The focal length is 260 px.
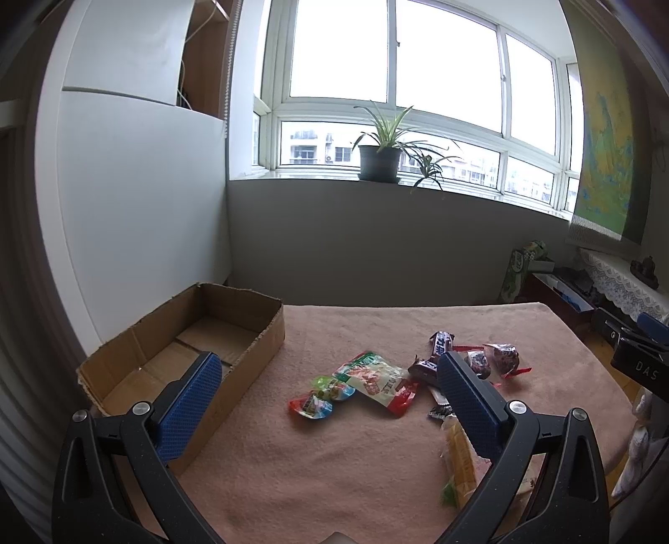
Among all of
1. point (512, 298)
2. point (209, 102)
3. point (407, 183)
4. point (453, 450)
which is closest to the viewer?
point (453, 450)

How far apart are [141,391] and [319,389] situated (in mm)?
223

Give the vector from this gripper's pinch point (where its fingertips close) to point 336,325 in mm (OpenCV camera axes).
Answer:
(11, 40, 273)

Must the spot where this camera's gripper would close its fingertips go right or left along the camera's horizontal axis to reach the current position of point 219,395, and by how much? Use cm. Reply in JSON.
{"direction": "left", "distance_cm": 10.2}

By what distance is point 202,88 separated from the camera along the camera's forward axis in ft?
1.873

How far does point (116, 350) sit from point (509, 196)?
2093 millimetres

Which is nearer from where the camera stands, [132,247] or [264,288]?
[132,247]

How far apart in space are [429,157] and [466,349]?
53.1cm

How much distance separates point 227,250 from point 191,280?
264 millimetres

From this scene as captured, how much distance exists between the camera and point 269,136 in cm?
129.7

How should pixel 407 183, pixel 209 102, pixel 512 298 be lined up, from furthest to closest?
pixel 512 298 > pixel 407 183 > pixel 209 102

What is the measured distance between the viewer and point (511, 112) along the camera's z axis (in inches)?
48.38

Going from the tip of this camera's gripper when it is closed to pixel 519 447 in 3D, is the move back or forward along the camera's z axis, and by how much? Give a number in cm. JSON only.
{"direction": "back", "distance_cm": 8.7}

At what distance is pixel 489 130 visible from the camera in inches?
52.26

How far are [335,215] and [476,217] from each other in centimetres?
51.9

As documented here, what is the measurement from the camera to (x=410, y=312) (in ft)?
1.456

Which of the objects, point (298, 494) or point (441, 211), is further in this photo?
point (441, 211)

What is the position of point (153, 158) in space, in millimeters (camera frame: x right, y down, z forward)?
(-318, -216, 347)

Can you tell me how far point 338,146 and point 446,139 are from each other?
713mm

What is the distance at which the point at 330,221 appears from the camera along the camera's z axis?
2.665ft

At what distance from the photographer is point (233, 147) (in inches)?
28.62

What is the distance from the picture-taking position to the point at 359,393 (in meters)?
0.281

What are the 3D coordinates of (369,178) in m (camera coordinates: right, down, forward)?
(0.131, -0.323, 0.788)

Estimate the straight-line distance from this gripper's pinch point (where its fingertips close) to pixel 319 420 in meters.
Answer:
0.163

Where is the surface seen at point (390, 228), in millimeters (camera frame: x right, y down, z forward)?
(201, -164, 829)

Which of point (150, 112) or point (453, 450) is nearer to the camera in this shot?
point (453, 450)

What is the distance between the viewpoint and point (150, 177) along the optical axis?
35.2 cm
